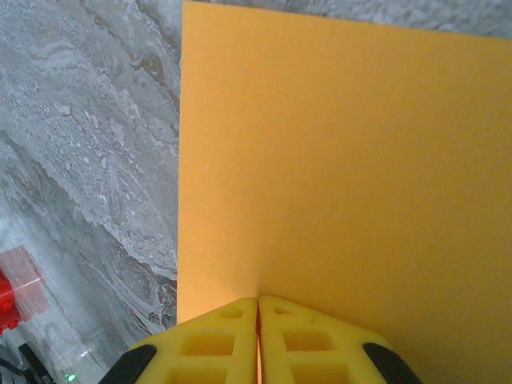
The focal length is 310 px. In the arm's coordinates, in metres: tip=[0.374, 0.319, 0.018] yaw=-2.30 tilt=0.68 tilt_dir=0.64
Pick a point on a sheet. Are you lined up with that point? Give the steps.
Sheet: pixel (344, 160)
Spot straight below the gripper: (262, 309)
Gap right in the picture: about 0.024 m
Gap up in the picture: about 0.048 m
Picture right, in the arm's axes = (cos(yaw), sin(yaw)) = (cos(-2.30), sin(-2.30)) = (-0.666, -0.746)
Picture up, in the arm's axes = (-sin(yaw), cos(yaw)) = (0.746, -0.666)
Move = gap right * picture right + gap up * picture up = 0.024 * (-0.666, -0.746) + 0.048 * (0.746, -0.666) = (0.020, -0.050) m
Target = tip + move = (0.374, 0.319) + (0.020, -0.050) = (0.394, 0.269) m
Length of the move = sqrt(0.020^2 + (-0.050)^2) = 0.054 m
Lined up (within 0.02 m)? 0.054 >= 0.02, so no
